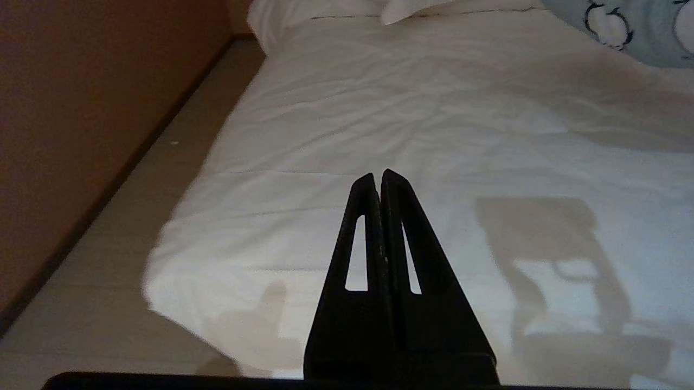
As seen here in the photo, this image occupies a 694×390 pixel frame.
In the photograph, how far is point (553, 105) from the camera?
64.9 centimetres

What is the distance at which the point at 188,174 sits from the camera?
143.6 centimetres

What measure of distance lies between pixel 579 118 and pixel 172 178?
138.3cm

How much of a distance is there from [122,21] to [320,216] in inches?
56.59

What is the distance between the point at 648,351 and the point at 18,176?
1.434 meters

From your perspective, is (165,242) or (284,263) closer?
(284,263)

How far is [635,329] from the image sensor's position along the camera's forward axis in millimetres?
381

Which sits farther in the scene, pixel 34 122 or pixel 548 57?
pixel 34 122

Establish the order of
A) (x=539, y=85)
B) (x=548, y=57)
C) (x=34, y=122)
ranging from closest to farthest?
(x=539, y=85), (x=548, y=57), (x=34, y=122)

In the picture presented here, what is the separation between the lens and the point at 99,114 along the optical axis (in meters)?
1.280

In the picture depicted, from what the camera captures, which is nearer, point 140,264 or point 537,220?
point 537,220

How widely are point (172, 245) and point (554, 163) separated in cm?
55.8

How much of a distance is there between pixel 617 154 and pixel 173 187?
54.95 inches

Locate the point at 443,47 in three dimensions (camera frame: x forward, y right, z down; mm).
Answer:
(853, 234, -370)

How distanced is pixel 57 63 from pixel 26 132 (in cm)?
25.3

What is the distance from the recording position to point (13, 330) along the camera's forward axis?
0.997 meters

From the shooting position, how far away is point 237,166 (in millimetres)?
547

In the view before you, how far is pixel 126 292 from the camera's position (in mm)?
1071

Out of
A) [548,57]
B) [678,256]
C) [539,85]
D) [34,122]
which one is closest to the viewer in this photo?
[678,256]

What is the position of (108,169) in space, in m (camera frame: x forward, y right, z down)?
(1.332, -0.916, -0.116)

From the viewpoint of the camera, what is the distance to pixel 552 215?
1.478 feet

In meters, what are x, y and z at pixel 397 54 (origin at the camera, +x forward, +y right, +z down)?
(0.822, 0.117, -0.340)

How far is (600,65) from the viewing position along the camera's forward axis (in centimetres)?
77.5
